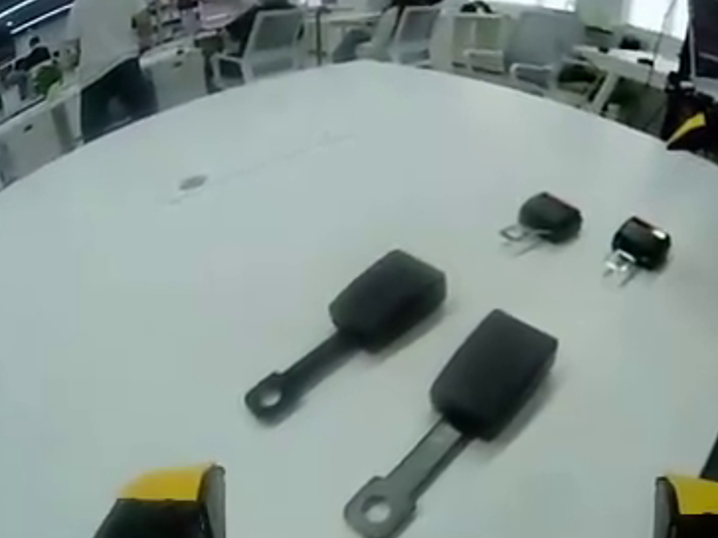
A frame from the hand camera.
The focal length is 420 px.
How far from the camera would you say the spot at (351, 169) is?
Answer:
approx. 48.5 centimeters
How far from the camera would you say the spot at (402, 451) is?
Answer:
approx. 21.0 centimeters
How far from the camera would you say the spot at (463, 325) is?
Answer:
approx. 28.0 centimeters
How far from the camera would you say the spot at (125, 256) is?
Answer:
approx. 37.0 centimeters
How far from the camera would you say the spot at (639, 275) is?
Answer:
approx. 30.6 centimeters
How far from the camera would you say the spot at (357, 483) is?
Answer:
approx. 19.7 centimeters
